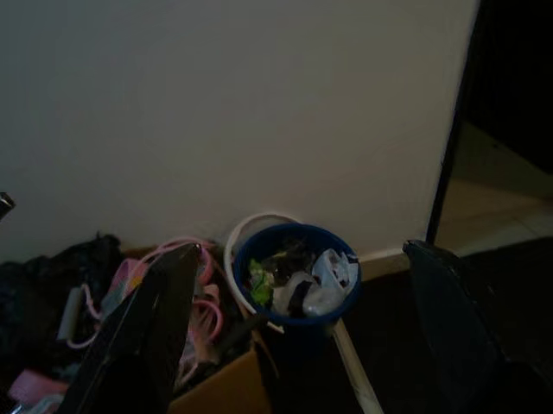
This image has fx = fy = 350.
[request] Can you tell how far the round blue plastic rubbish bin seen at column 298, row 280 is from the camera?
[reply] roughly 76.2 centimeters
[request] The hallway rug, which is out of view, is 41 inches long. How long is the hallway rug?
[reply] 41 inches.
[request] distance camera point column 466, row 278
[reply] roughly 7.9 centimeters
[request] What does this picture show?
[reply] It shows a dim corner of a room where a blue bin full of rubbish stands against a pale wall, next to a cardboard box of pink and other odds and ends.
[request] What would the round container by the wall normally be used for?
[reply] It is normally used for holding rubbish until it is thrown out.
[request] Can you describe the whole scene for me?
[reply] A dark floor meets a plain pale wall, with a blue bin holding crumpled wrappers and plastic standing against it. To the left is a clutter of pink items, a cardboard box and something black and shiny, while dark gripper fingers reach in from the bottom of the view. The lighting is very dim, and a lighter patch of floor shows beyond the wall's edge on the right.
